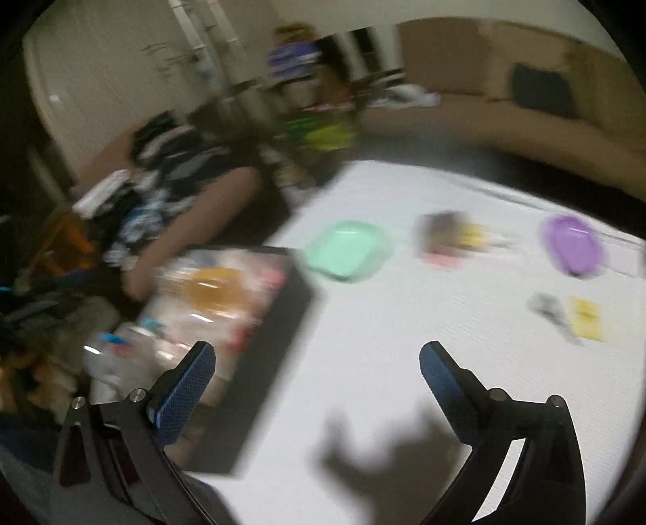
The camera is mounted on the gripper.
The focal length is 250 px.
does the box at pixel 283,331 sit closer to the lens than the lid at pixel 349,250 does yes
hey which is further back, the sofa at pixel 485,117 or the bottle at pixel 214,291 the sofa
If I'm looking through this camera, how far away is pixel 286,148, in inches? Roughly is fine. around 52 inches
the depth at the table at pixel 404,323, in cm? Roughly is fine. around 33 centimetres
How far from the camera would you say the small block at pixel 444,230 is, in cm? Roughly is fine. around 35 centimetres
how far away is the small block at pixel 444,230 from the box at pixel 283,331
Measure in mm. around 284 millimetres
